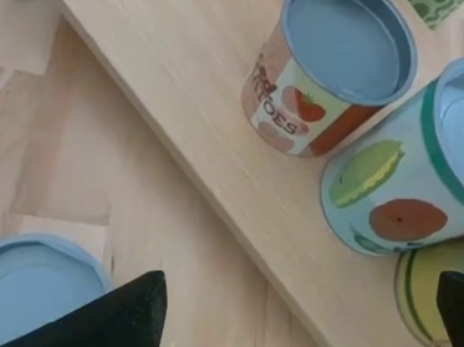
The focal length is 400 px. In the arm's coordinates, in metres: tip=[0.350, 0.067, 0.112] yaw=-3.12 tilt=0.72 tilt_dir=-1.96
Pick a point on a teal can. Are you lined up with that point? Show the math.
Teal can: pixel (16, 296)
Where the gripper would land if lowered vertically: (216, 310)
Offset right in the picture ≈ -0.090 m
Offset up in the picture ≈ 0.002 m
Picture right, in the arm's axes = (cos(yaw), sin(yaw)) = (cos(-3.12), sin(-3.12)) = (-1.000, -0.022)
Picture up, in the arm's axes = (-sin(yaw), cos(yaw)) = (0.022, -1.000)
Move = offset right × picture right + offset up × picture up = -0.090 × (-1.000, -0.022) + 0.002 × (0.022, -1.000) = (0.090, 0.000) m
Target = tip + move = (0.350, 0.067) + (0.090, 0.000) = (0.440, 0.067) m
Distance to move = √(0.090² + 0.000²) = 0.090 m
Lined up (within 0.02 m)? 0.090 ≥ 0.02, so no
